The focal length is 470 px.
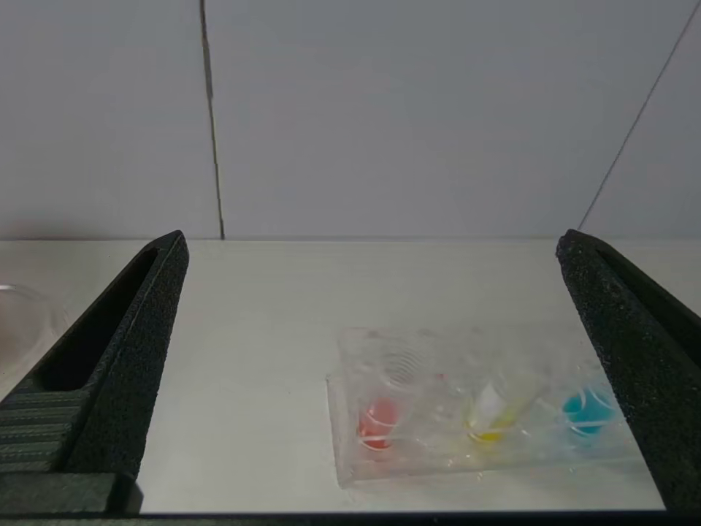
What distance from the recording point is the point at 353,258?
19.73 inches

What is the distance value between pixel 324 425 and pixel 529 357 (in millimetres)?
194

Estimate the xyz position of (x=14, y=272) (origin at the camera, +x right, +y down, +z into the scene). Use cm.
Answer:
(-31.5, 0.9, 43.0)

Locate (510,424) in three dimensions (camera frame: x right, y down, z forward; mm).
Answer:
(125, 125, 370)

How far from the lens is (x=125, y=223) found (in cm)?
46.7

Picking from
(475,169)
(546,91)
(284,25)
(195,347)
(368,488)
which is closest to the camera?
(368,488)

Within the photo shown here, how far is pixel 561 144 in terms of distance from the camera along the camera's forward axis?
0.47 m

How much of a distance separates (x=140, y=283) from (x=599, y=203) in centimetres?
55.1

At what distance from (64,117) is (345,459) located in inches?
13.95

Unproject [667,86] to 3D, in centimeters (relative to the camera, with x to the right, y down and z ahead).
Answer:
(29.9, -16.6, 44.6)

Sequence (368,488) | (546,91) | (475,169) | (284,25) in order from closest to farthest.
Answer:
(368,488) → (284,25) → (546,91) → (475,169)

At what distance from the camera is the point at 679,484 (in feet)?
0.26

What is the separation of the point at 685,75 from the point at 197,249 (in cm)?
49.8

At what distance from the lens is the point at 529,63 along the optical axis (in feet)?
1.35

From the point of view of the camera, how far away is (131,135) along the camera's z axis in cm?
40.4

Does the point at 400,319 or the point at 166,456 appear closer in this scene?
the point at 166,456

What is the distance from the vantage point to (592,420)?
1.183 feet

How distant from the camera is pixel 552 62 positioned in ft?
1.36

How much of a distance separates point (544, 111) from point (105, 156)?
406 mm

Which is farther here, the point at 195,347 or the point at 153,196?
the point at 153,196

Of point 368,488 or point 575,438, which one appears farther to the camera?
point 575,438

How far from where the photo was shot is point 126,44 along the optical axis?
0.35 metres

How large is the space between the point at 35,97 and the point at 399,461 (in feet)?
1.31
